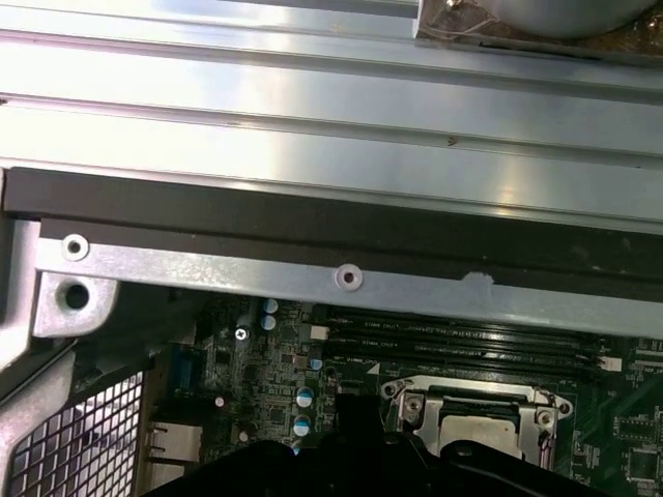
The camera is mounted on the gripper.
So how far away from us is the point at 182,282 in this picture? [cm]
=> 7.4
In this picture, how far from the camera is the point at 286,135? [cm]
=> 24.9
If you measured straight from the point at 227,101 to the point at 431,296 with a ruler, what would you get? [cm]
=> 21.8
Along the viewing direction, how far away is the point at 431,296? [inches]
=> 2.9
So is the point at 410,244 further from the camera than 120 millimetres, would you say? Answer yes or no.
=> no
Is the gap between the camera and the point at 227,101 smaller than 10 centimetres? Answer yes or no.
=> no
